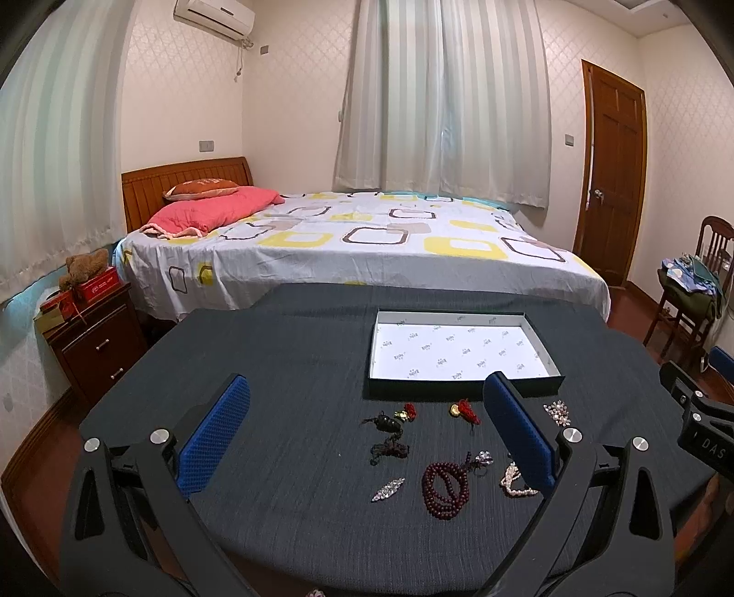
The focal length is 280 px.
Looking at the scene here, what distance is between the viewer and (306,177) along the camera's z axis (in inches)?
83.70

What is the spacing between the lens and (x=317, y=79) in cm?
173.8

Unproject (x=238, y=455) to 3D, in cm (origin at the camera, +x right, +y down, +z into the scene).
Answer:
(-16.7, 20.5, 29.6)

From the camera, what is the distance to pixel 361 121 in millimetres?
1792

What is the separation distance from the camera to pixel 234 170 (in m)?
1.97

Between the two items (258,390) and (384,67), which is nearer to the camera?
(258,390)

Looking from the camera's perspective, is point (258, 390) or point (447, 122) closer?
point (258, 390)

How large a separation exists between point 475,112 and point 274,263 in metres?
1.78

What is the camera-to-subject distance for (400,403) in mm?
392

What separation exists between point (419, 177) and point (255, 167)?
4.544ft

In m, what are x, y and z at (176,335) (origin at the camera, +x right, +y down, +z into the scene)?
(-0.429, 0.087, 0.529)

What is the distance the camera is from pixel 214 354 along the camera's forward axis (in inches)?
18.87

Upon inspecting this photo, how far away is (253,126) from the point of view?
6.430ft

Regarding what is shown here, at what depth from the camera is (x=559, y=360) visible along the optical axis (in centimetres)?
45.3

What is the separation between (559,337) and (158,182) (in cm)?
194.4

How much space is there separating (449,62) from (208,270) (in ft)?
6.78

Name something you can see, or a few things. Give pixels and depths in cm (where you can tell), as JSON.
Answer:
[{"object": "silver leaf brooch", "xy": [388, 489], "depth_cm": 26.7}, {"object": "bed", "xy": [358, 247], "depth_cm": 84.4}, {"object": "dark red bead bracelet", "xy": [445, 489]}, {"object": "shallow white-lined box", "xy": [461, 316], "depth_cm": 56.7}, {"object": "wooden nightstand", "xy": [92, 344]}]

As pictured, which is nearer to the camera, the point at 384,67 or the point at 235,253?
the point at 235,253
